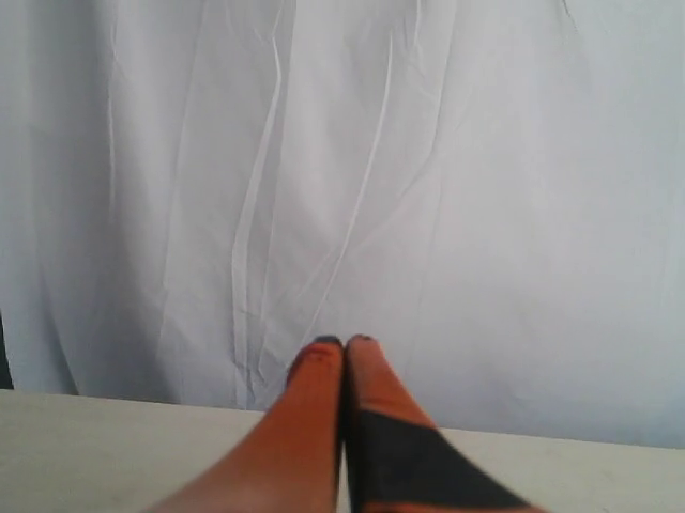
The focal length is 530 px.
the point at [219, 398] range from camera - 86 cm
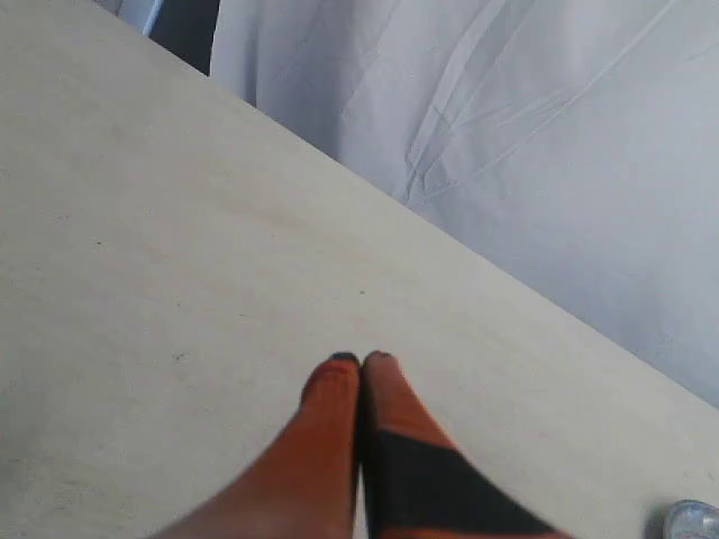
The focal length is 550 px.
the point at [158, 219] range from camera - 42 cm
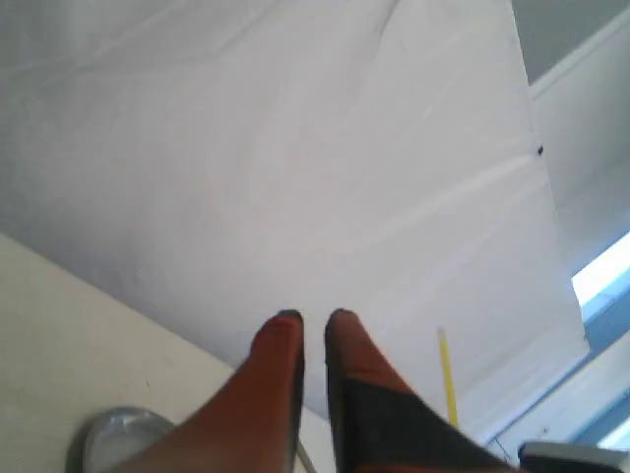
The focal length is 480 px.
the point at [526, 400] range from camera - 242 cm
